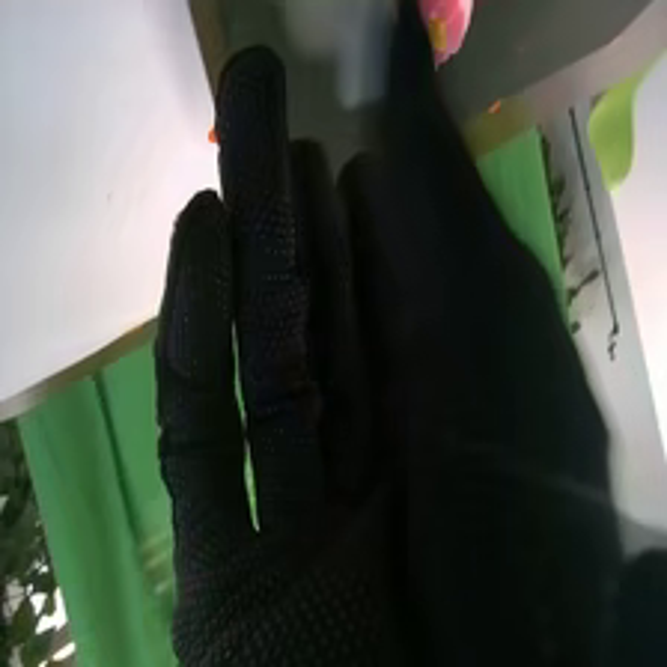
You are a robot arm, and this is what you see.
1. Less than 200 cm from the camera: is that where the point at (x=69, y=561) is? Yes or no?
yes
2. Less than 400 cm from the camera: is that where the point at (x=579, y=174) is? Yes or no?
yes
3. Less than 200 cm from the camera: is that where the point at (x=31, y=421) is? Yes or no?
yes
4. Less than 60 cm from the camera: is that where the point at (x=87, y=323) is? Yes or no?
yes
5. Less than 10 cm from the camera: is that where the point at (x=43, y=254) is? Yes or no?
no
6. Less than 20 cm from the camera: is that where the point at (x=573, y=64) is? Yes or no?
no
